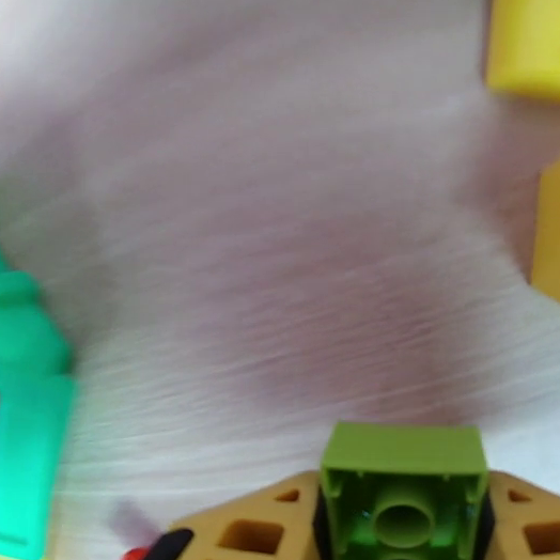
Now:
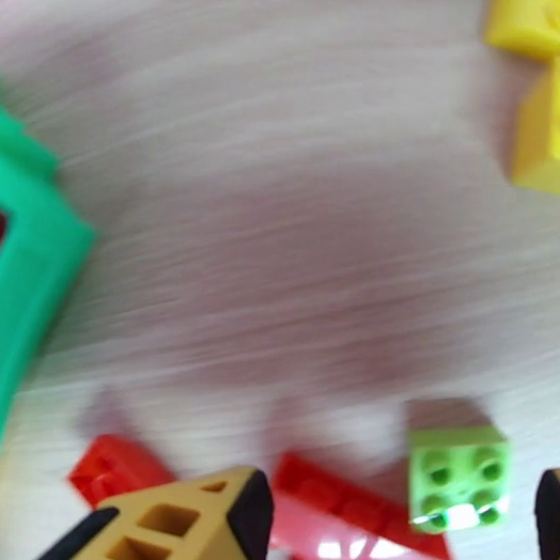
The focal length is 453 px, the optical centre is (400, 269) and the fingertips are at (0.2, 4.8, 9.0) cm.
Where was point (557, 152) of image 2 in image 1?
out of view
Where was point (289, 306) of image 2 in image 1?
[285, 440]
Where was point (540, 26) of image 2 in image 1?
[559, 64]
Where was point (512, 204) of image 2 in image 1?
[532, 313]
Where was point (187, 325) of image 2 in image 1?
[190, 453]
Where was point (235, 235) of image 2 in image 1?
[218, 369]
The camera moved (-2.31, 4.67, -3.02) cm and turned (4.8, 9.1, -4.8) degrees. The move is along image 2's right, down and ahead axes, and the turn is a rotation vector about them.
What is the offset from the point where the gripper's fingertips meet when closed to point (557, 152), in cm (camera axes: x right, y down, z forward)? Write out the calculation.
Match in image 1: out of view, so can't triangulate
Depth by eye ≈ 11.4 cm
Right of the camera ≈ 4.3 cm
Down from the camera ≈ -3.2 cm
From the fingertips = (right, down, depth) − fingertips = (4.3, -3.2, 11.4) − (0.2, 4.8, 9.0) = (4.1, -8.0, 2.4) cm
Would closing now pinch that exact spot? no
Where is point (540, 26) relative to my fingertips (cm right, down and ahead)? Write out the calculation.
Match in image 1: (559, 64)
Lens distortion: too large to triangulate
Depth by eye ≈ 13.4 cm
Right of the camera ≈ 4.9 cm
Down from the camera ≈ -8.5 cm
From the fingertips = (right, down, depth) − fingertips = (4.9, -8.5, 13.4) − (0.2, 4.8, 9.0) = (4.7, -13.3, 4.4) cm
Would closing now pinch that exact spot? no
